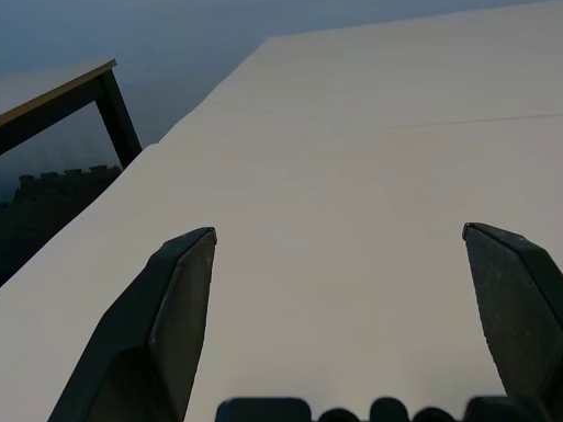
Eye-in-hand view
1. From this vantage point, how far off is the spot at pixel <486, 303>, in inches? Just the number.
4.1
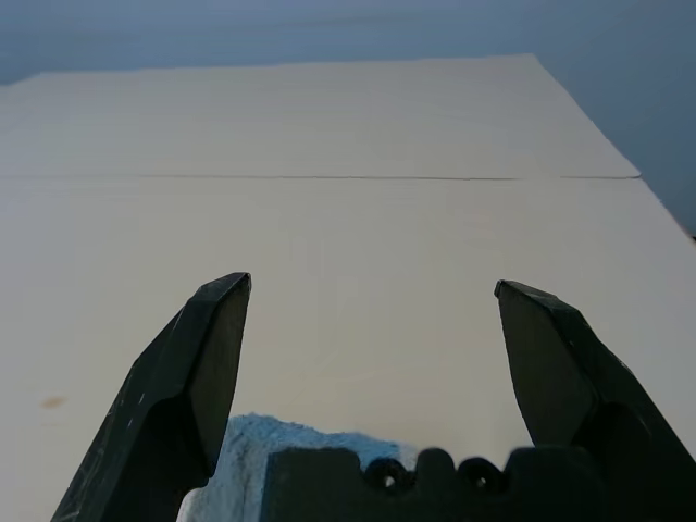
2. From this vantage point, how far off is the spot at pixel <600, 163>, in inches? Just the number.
16.1
